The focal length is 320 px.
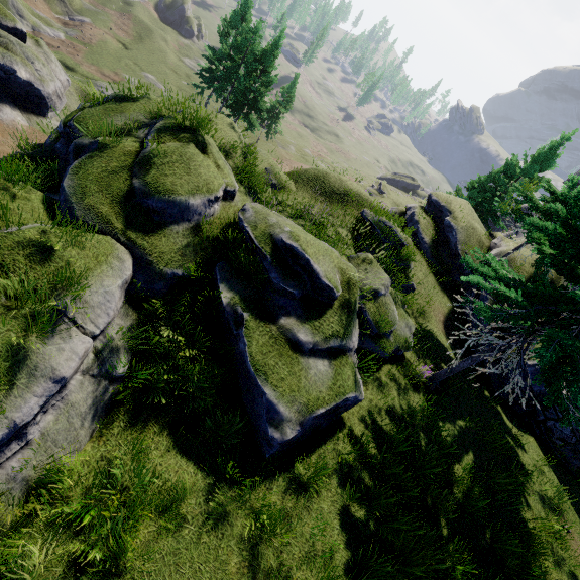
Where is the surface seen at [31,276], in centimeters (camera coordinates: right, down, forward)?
(-388, -20, 471)

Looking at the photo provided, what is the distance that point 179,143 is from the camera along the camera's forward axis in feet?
28.8

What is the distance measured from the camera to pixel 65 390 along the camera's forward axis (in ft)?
18.3

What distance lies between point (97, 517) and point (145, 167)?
7.26m

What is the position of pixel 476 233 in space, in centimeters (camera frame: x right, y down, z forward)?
(1145, -350, 2020)

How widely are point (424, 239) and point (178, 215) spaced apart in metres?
16.6

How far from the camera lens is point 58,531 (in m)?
4.68

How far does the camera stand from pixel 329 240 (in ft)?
39.1

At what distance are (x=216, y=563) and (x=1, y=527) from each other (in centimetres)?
325

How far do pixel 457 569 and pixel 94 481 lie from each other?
7797mm

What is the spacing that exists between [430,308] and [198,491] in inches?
549

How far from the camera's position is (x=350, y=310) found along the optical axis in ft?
29.1

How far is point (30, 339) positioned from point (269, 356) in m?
4.37

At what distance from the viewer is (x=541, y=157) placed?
2769 cm

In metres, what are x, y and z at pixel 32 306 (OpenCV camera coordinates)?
(-4.03, 0.25, 4.92)

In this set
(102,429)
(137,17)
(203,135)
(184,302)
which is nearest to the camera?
(102,429)

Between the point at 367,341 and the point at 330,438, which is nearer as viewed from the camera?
the point at 330,438

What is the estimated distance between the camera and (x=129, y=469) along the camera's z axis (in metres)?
6.01

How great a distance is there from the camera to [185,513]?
5.80 m

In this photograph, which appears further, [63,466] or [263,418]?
[263,418]

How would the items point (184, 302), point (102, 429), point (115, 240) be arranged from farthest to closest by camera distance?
1. point (184, 302)
2. point (115, 240)
3. point (102, 429)

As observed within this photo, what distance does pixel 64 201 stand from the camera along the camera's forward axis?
6890mm

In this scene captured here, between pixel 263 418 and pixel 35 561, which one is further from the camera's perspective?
pixel 263 418
